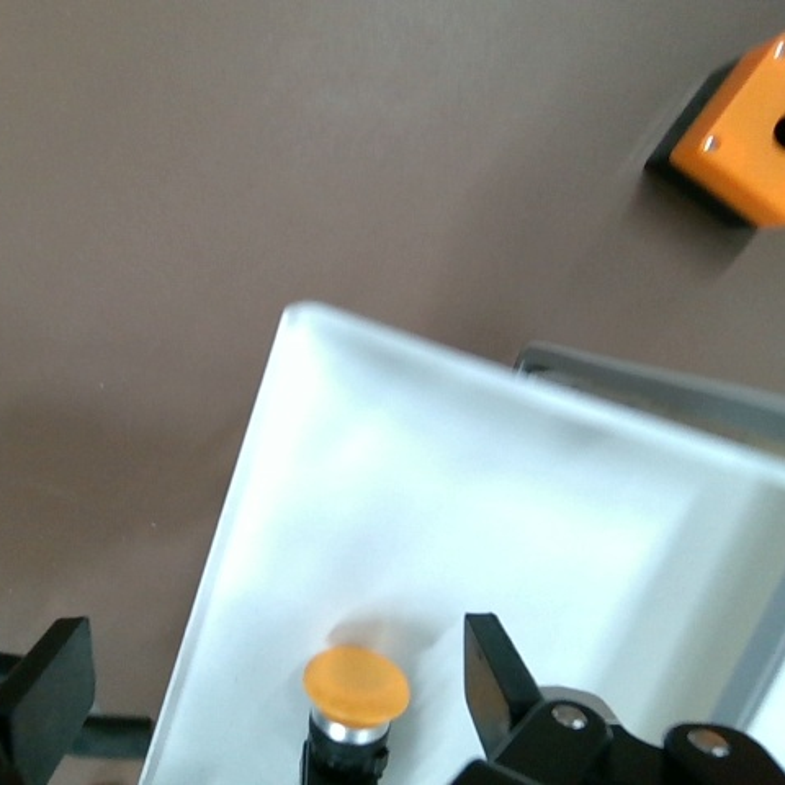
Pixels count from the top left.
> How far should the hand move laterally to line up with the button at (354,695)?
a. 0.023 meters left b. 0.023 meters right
b. 0.023 meters right
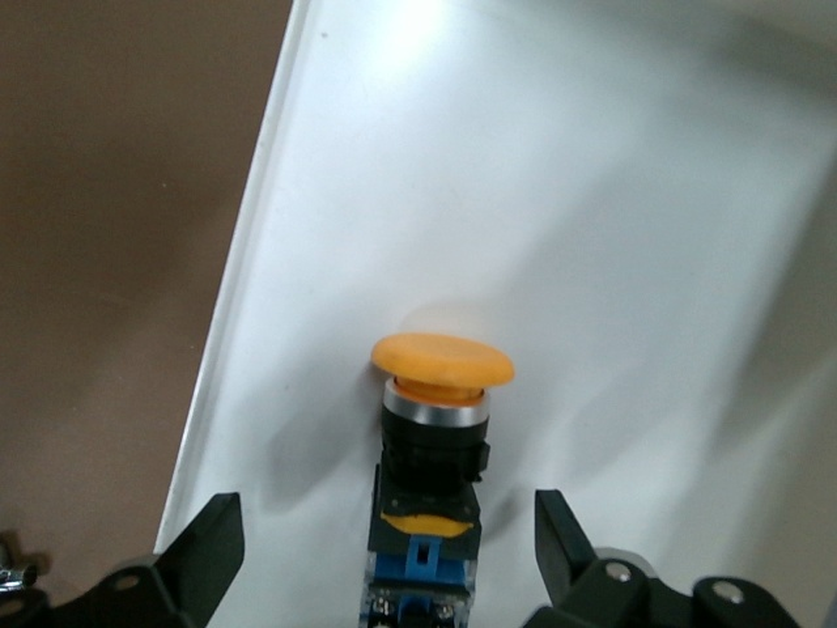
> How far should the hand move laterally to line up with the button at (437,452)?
0.016 meters right
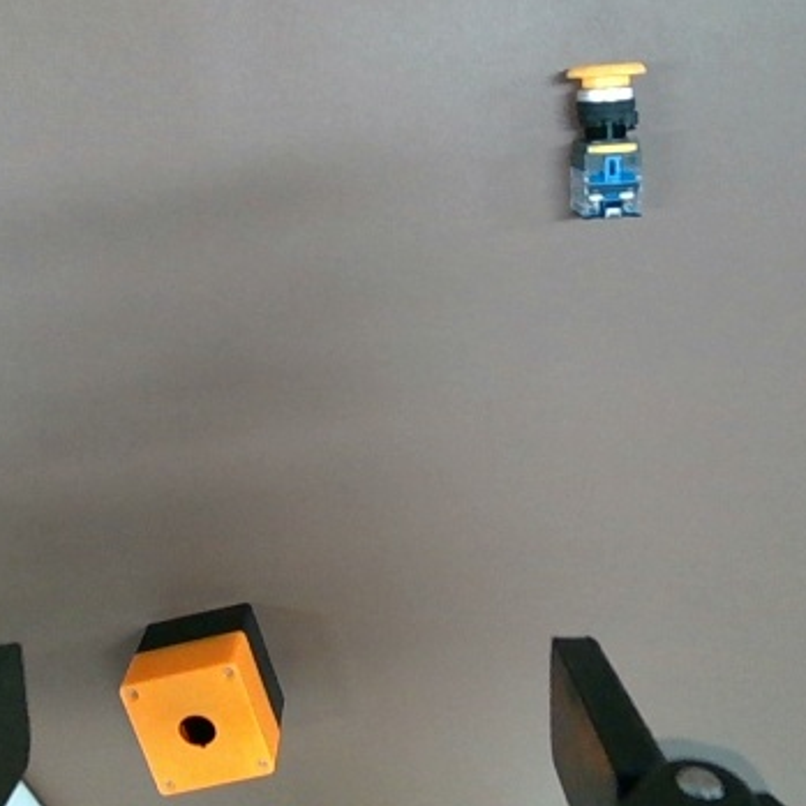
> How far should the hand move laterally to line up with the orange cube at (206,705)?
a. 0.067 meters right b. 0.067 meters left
b. 0.067 meters left
